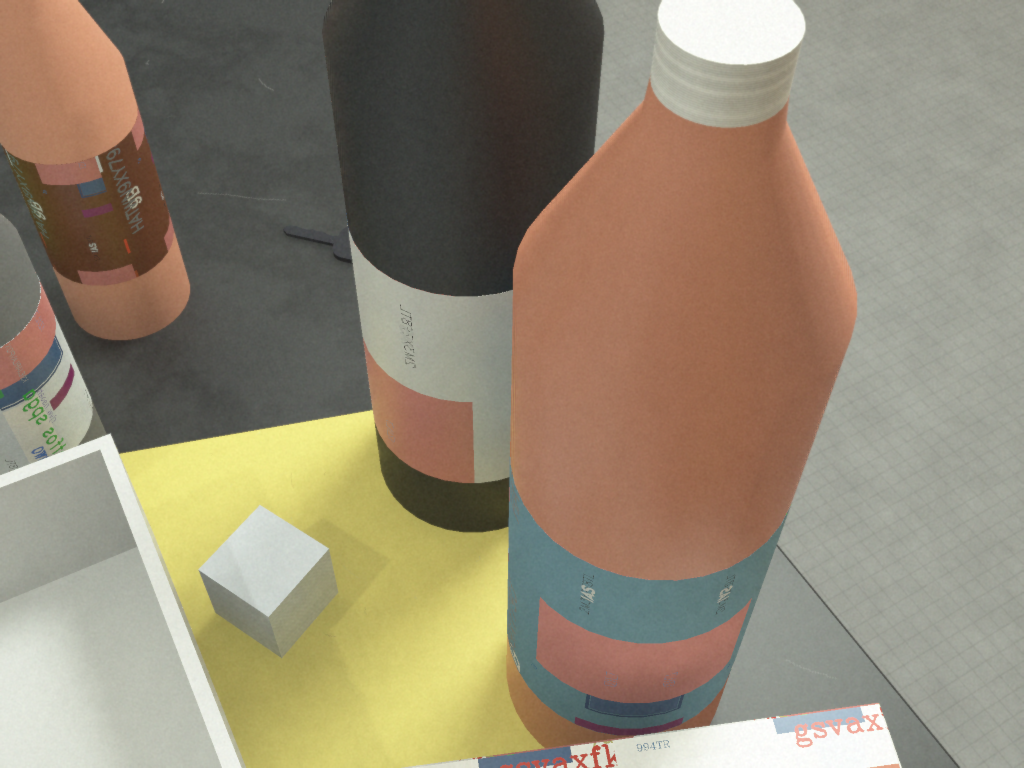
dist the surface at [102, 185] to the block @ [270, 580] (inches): 7.5
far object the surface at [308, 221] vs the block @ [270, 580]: surface at [308, 221]
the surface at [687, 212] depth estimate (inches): 10.3
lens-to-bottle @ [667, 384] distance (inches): 10.9
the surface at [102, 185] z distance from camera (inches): 20.5
